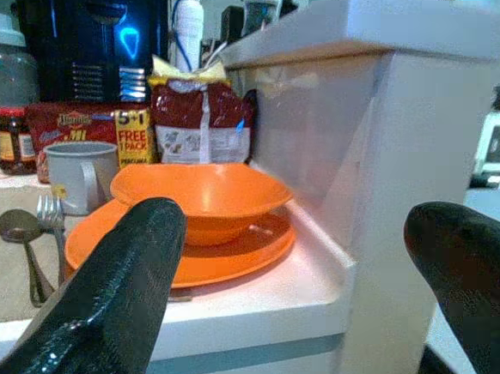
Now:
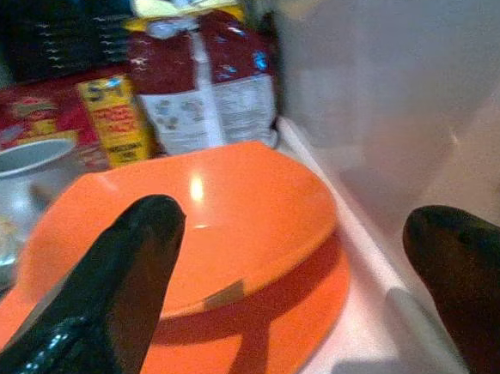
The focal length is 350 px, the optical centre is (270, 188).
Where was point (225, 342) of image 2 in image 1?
[223, 257]
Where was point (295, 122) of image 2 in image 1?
[261, 162]
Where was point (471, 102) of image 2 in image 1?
[349, 136]
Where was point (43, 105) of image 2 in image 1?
[82, 119]
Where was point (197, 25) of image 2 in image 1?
[206, 88]
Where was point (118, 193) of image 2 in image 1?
[151, 179]
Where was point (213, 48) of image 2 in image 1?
[213, 104]
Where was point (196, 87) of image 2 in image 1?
[198, 127]
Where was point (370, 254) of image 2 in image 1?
[306, 221]
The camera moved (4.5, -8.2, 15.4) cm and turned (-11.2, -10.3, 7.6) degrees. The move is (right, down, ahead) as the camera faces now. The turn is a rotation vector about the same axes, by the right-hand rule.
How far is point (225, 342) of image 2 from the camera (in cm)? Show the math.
In image 1: (223, 257)
Lens distortion: small
Corrected for the turn = (223, 257) rotated by (11.2, 10.3, -7.6) degrees = (291, 189)
Disparity in y = 189 - 342 = -153 px
Pixels from centre = 189 - 188 = 1 px
Depth = (focal length · move down - pixels from centre · move ahead) / disparity = (350 · (-8.2) - 1 · 15.4) / (-153) = (-2870 - 15.4) / (-153) = -2885.4 / (-153) = 18.9 cm
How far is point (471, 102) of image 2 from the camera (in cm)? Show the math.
In image 1: (349, 136)
Lens distortion: small
Corrected for the turn = (349, 136) rotated by (11.2, 10.3, -7.6) degrees = (412, 42)
Disparity in y = 42 - 102 = -60 px
Pixels from centre = 42 - 188 = -146 px
Depth = (focal length · move down - pixels from centre · move ahead) / disparity = (350 · (-8.2) - (-146) · 15.4) / (-60) = (-2870 - (-2248.4)) / (-60) = -621.6 / (-60) = 10.4 cm
